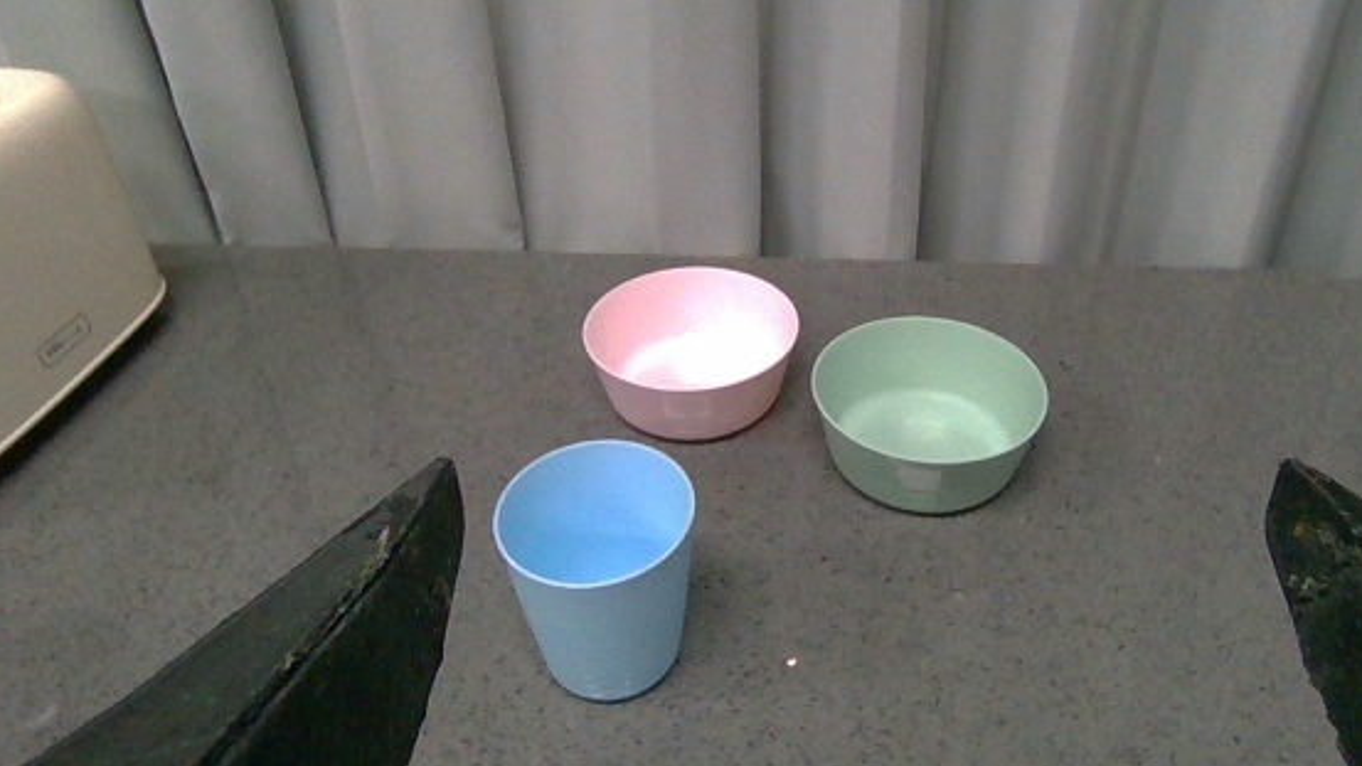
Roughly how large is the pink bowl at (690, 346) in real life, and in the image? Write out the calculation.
Physical size ≈ 12.0 cm
Opposite edges: (606, 391), (791, 304)
Size in the image = sqrt((791 - 606)^2 + (391 - 304)^2) = 204 px
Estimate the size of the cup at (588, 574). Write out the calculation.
Physical size ≈ 10.0 cm
Opposite edges: (576, 693), (602, 441)
Size in the image = sqrt((602 - 576)^2 + (693 - 441)^2) = 253 px
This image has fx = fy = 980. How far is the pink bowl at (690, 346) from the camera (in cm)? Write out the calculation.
Distance = focal length * physical size / size in the image = 980 * 12.0 / 204 = 57.6 cm
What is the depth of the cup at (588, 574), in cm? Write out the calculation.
Distance = focal length * physical size / size in the image = 980 * 10.0 / 253 = 38.7 cm
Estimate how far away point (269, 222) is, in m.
0.711
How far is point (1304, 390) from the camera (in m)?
0.572
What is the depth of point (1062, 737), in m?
0.380
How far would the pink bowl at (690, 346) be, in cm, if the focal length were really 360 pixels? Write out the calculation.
Distance = focal length * physical size / size in the image = 360 * 12.0 / 204 = 21.2 cm
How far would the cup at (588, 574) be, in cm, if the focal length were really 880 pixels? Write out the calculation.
Distance = focal length * physical size / size in the image = 880 * 10.0 / 253 = 34.8 cm
